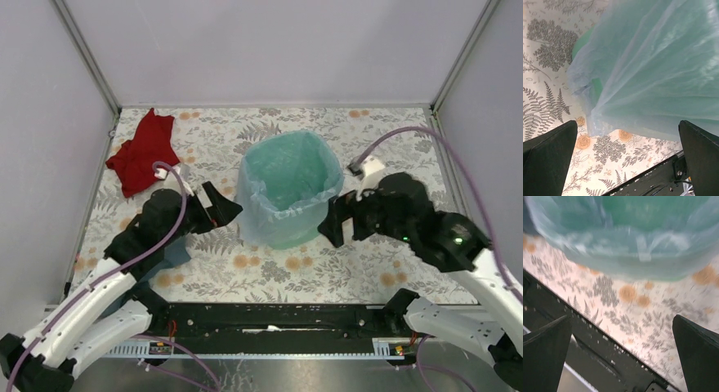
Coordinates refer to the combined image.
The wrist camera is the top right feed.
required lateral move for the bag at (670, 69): Right
